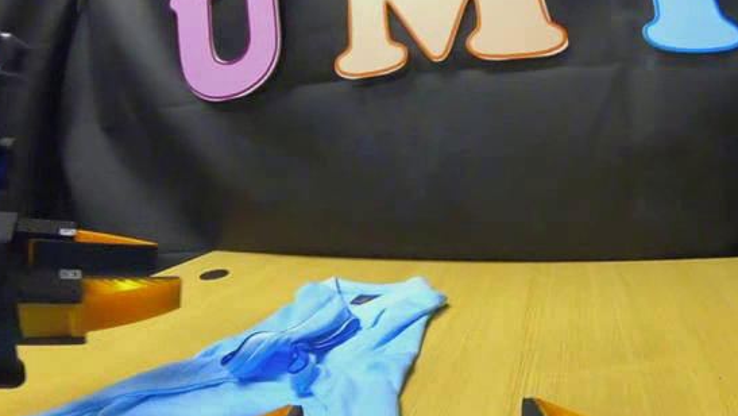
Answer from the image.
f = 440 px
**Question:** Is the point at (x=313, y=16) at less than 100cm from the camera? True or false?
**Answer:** true

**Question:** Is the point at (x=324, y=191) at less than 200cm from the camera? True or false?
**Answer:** true

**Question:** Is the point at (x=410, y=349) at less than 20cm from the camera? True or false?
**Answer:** false

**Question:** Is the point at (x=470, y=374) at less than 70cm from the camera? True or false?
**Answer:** true

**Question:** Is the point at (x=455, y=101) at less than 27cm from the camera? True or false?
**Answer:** false

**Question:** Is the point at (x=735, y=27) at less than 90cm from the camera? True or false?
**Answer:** true

